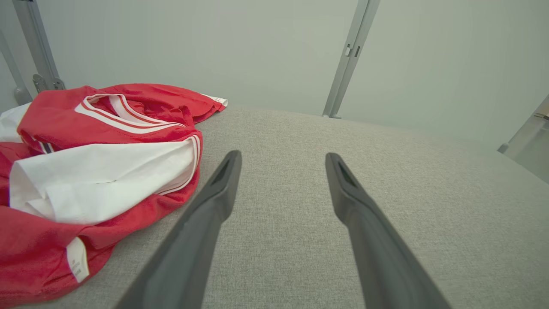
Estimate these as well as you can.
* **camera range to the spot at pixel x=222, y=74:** 691 mm
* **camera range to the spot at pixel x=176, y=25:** 603 mm
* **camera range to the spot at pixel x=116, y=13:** 574 mm
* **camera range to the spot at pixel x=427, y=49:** 690 mm
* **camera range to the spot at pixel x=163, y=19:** 591 mm
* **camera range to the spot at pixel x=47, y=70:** 635 mm
